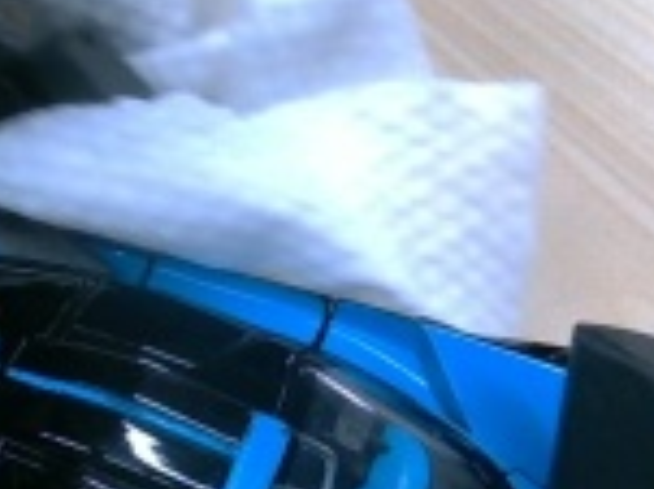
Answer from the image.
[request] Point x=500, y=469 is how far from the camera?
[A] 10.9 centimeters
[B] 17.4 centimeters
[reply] A
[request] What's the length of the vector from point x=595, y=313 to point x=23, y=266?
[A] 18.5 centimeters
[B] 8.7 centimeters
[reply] B
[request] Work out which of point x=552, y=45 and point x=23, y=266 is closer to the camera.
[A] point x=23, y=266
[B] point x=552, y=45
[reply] A
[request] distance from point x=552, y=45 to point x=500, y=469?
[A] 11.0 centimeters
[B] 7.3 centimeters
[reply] A
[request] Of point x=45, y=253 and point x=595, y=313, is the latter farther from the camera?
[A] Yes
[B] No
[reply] A
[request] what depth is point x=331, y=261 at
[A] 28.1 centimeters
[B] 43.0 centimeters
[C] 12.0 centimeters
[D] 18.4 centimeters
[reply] C
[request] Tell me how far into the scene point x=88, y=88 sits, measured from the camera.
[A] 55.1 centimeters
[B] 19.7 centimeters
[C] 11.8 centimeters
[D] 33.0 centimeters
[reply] C
